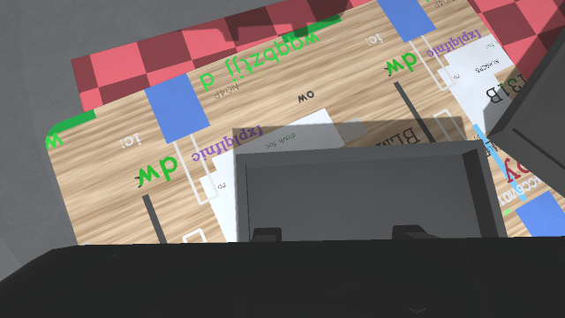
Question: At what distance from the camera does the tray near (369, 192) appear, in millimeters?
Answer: 245 mm

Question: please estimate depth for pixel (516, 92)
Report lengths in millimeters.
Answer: 282 mm

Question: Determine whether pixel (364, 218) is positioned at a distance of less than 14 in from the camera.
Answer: Yes

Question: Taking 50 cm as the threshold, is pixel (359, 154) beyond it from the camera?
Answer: No

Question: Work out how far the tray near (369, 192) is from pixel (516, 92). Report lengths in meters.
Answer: 0.18 m

